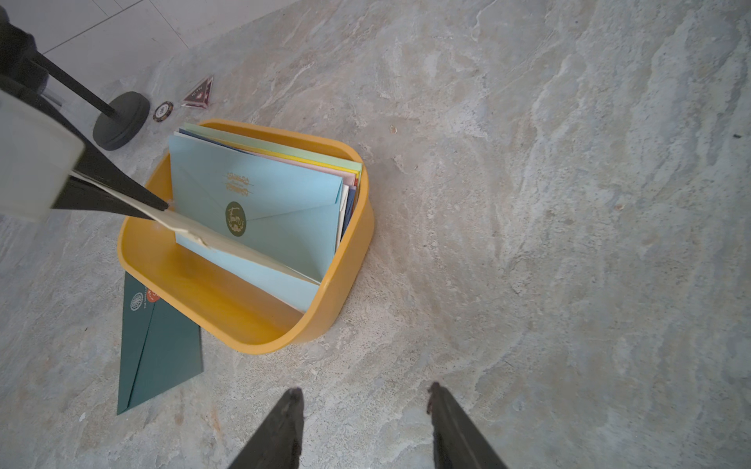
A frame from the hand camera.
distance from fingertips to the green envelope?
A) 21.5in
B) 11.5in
B)
